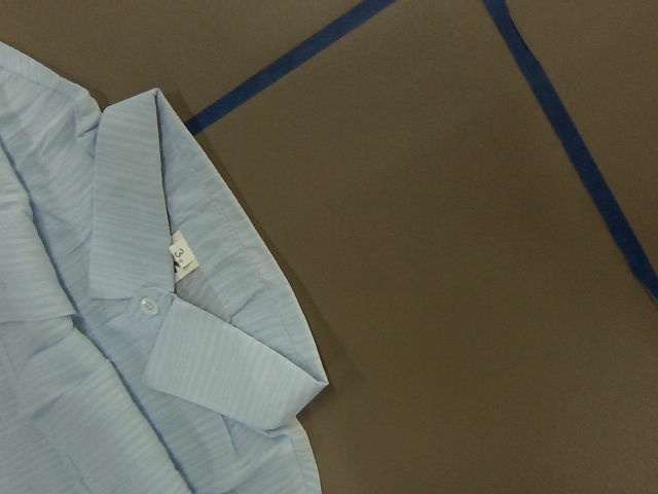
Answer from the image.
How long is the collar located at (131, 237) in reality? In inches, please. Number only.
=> 4.6
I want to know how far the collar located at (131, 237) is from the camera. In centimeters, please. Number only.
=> 29.7
